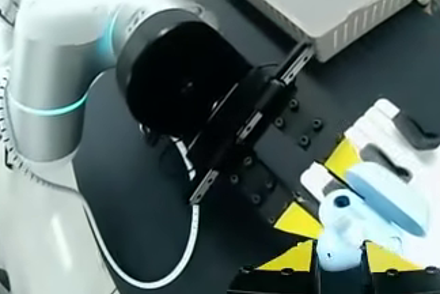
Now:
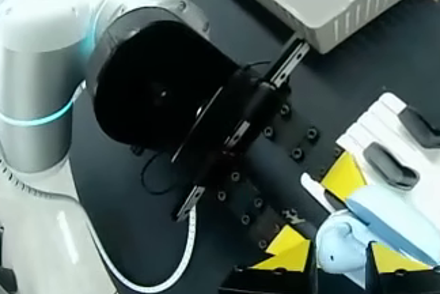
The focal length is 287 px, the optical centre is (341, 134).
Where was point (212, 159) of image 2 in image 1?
[225, 147]
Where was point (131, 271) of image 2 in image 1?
[131, 266]
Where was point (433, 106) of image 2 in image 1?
[426, 111]
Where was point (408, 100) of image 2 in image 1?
[401, 105]
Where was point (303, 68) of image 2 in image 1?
[305, 74]
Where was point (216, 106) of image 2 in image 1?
[231, 101]
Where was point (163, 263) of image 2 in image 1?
[163, 259]
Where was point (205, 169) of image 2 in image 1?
[220, 154]
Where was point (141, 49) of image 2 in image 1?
[171, 45]
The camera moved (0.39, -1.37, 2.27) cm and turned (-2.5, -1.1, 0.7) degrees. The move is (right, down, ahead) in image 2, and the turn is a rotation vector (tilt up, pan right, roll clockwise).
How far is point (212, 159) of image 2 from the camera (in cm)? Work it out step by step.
Same point in image 1: (225, 147)
Lens distortion: too large to triangulate
Depth ≈ 14.5 cm
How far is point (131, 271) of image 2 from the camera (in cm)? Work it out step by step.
Same point in image 1: (131, 266)
Lens distortion: too large to triangulate
Depth ≈ 30.7 cm
